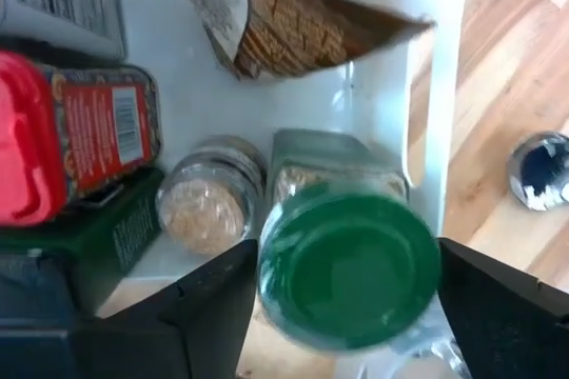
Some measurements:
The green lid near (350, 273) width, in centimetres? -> 4.5 centimetres
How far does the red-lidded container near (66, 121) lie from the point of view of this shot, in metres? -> 0.103 metres
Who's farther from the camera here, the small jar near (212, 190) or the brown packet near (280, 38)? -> The small jar
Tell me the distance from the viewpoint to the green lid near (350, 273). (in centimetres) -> 8.3 centimetres
